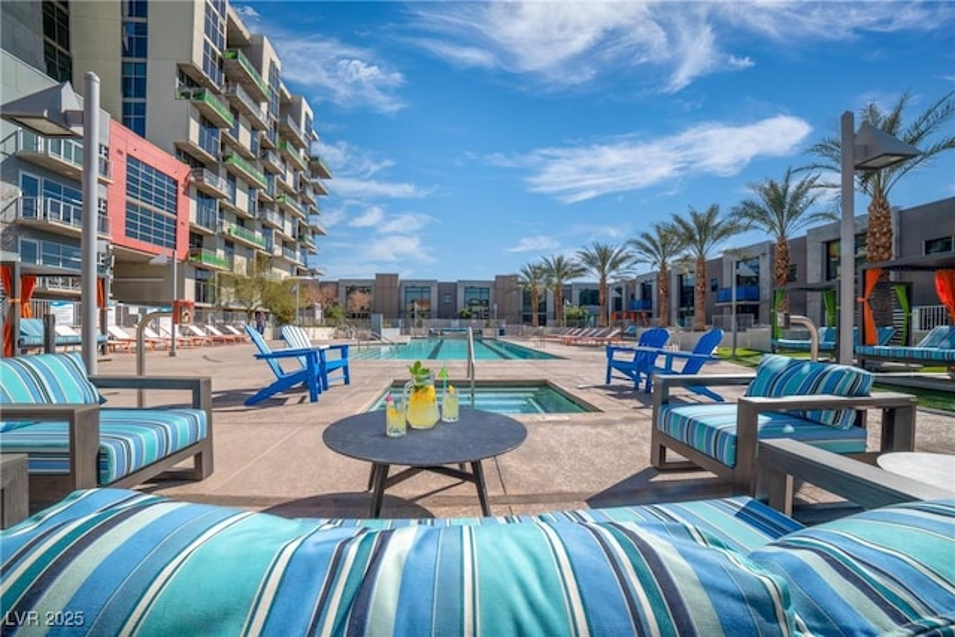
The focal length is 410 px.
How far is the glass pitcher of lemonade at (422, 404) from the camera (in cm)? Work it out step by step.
Edge pixels: (425, 380), (425, 429)
True size ≈ 27.1 cm
Size in pixels = 429 − 380 = 49 px
Depth = focal length × true size ÷ size in pixels = 410 × 27.1 ÷ 49 = 226.8 cm
